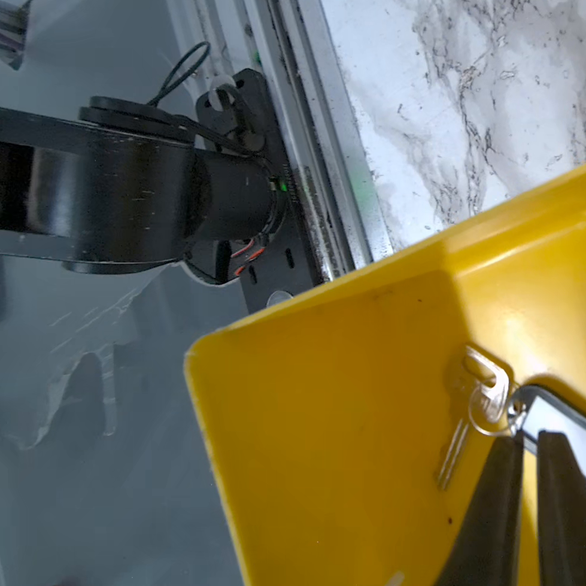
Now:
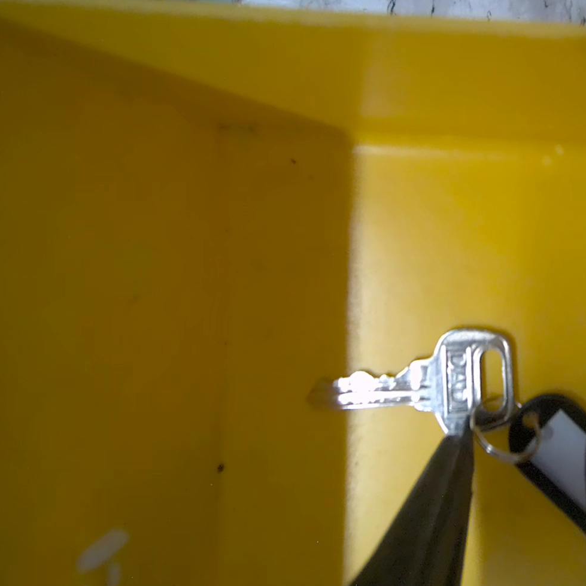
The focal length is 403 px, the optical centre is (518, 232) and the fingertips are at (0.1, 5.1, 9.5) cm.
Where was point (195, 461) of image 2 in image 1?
[429, 521]
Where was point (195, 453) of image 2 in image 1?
[427, 516]
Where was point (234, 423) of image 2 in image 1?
[445, 490]
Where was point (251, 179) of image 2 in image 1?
[400, 323]
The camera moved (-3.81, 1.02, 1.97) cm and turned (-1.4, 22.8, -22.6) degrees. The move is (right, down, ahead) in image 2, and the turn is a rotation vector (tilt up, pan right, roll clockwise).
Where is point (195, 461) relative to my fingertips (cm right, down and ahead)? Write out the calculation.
Match in image 1: (429, 521)
Lens distortion: small, but non-square pixels can throw off triangulation
Depth ~ 9.3 cm
Right of the camera ~ -7.5 cm
Down from the camera ~ 5.0 cm
From the fingertips = (right, down, depth) - fingertips = (-7.5, 5.0, 9.3) - (0.1, 5.1, 9.5) = (-7.6, -0.1, -0.2) cm
Between the fingers? no
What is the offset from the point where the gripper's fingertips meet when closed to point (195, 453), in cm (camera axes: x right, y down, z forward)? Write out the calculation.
Match in image 1: (427, 516)
Lens distortion: small, but non-square pixels can throw off triangulation
Depth ~ 9.3 cm
Right of the camera ~ -7.5 cm
Down from the camera ~ 4.8 cm
From the fingertips = (right, down, depth) - fingertips = (-7.5, 4.8, 9.3) - (0.1, 5.1, 9.5) = (-7.6, -0.3, -0.2) cm
Between the fingers? no
